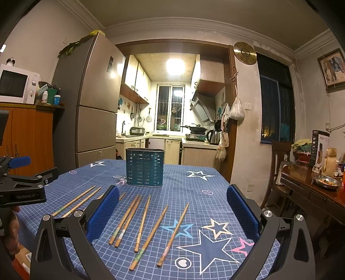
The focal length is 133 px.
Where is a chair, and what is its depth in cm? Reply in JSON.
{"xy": [278, 164], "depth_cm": 128.4}
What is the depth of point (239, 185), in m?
1.411
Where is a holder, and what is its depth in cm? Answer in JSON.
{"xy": [144, 167], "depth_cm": 48.0}
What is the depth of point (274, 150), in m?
1.321
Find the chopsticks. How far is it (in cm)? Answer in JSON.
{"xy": [142, 224], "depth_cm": 26.0}
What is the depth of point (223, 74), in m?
1.552
